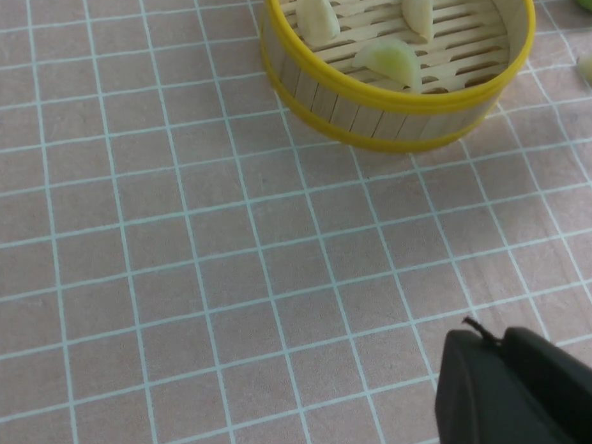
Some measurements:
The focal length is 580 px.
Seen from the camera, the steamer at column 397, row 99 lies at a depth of 44 cm.
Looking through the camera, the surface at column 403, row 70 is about 46 cm away.
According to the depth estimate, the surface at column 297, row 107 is 49 cm from the camera.
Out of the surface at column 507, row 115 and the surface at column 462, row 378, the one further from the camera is the surface at column 507, row 115.
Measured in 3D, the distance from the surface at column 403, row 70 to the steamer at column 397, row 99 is 3 cm.
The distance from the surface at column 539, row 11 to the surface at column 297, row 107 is 30 cm.
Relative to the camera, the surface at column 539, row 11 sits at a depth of 61 cm.
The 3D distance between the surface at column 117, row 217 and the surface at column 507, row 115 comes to 36 cm.
